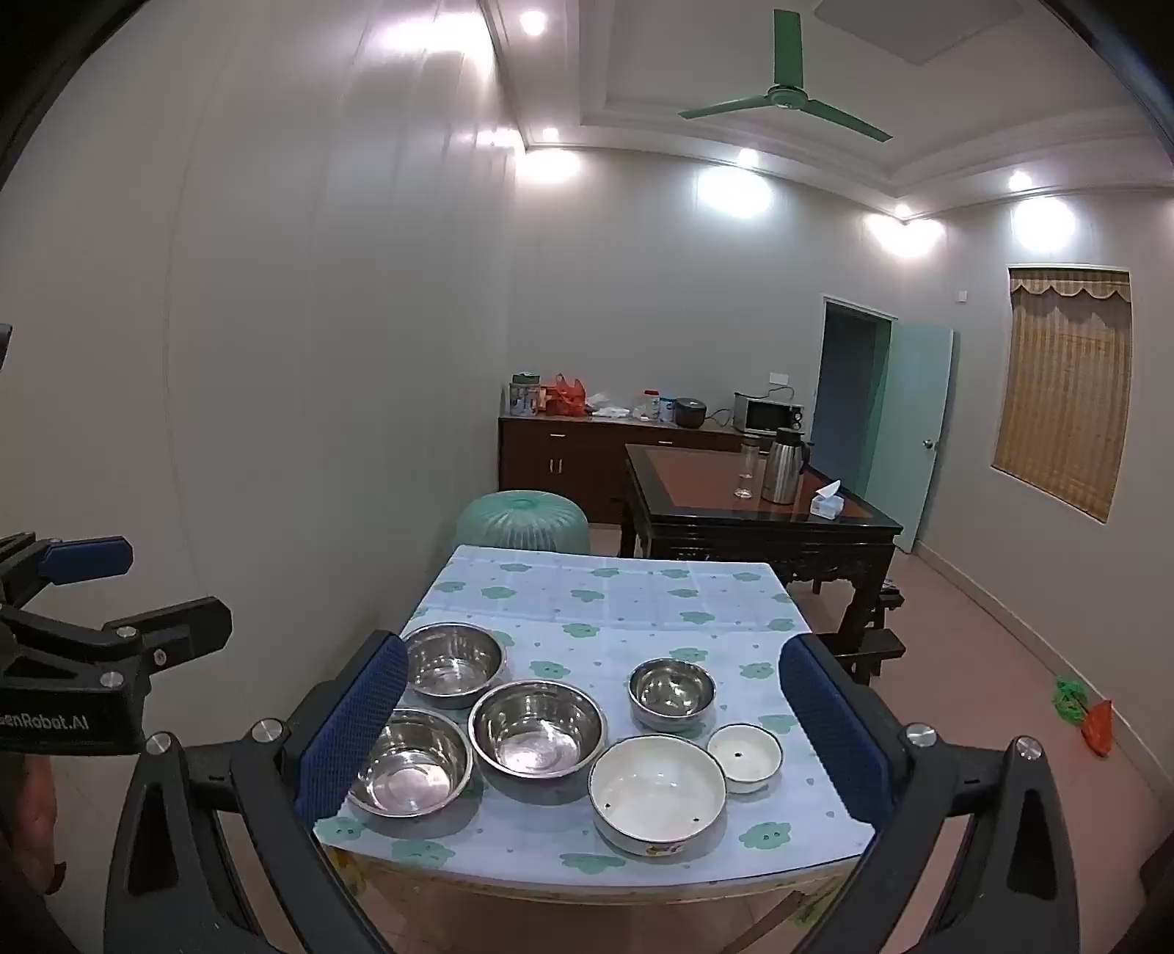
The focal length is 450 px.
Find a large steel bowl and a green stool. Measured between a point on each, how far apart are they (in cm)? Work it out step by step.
Large steel bowl: pixel (454, 660), depth ≈ 68.8 cm
Green stool: pixel (507, 518), depth ≈ 169.6 cm
Difference across the image ≈ 22.4 cm
Depth difference = 169.6 − 68.8 = 100.8 cm
Straight-line distance = √(difference across the image² + depth difference²) = √(22.4² + 100.8²) = 103.3 cm
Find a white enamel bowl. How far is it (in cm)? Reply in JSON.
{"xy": [658, 789], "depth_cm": 48.5}
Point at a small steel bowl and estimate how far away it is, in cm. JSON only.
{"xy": [532, 726], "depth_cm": 57.8}
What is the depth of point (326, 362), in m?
0.844
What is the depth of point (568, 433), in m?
3.163
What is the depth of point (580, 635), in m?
0.799
